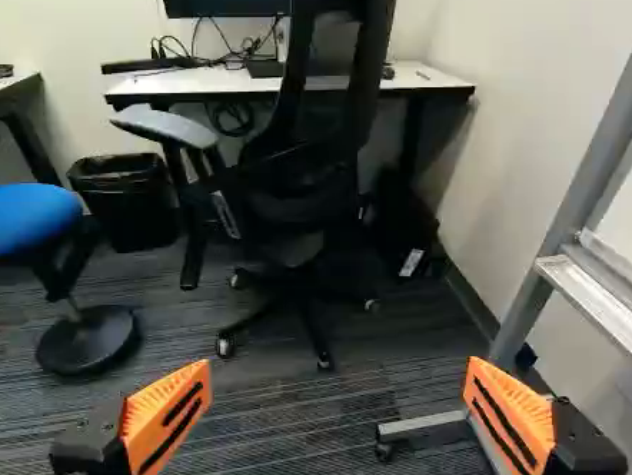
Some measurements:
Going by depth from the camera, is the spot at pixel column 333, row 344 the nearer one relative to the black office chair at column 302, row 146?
nope
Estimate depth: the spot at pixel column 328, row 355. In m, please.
1.136 metres
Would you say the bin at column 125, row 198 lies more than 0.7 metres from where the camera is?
yep
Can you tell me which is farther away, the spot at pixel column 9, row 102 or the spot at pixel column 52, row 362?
the spot at pixel column 9, row 102
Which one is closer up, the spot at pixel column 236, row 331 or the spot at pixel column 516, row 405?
the spot at pixel column 516, row 405
